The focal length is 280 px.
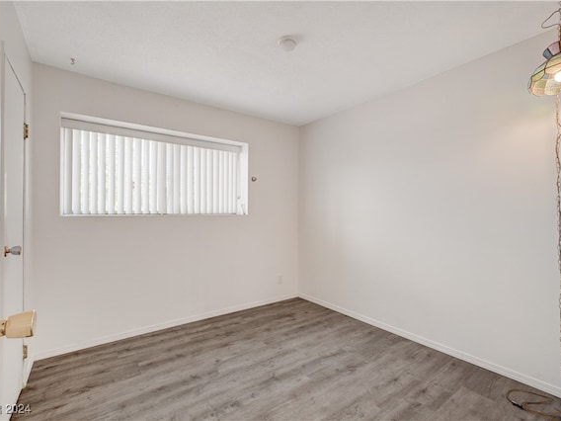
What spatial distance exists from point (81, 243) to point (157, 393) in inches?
62.6

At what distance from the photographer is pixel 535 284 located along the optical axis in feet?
6.77

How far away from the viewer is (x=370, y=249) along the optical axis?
3.30 m

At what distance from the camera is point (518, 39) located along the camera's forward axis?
6.95ft

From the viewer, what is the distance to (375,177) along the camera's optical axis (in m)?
3.25

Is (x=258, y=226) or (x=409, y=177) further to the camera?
(x=258, y=226)

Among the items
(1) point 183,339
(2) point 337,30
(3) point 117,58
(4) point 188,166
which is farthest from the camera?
(4) point 188,166

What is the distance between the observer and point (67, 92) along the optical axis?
2.71 m

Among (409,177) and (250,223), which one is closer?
(409,177)

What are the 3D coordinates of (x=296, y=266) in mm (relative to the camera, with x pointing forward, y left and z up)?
(4384, -260, -872)

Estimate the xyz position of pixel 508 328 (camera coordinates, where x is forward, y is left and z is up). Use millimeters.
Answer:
(2199, -1842, -954)

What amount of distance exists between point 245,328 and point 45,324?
1838 mm

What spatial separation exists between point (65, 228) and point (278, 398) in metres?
2.40

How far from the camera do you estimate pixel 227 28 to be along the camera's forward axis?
206cm

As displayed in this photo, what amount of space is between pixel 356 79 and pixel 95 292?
3.33 metres

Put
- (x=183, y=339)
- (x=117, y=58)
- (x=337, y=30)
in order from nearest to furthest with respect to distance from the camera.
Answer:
(x=337, y=30)
(x=117, y=58)
(x=183, y=339)

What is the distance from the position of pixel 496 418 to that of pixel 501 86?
2.46 metres

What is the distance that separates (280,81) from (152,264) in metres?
2.39

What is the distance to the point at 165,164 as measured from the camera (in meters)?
3.34

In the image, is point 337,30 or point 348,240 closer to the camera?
point 337,30

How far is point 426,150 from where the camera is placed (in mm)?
2756

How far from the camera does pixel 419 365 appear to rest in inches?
94.4

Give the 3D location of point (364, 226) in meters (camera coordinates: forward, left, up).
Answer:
(3.37, -1.03, -0.20)
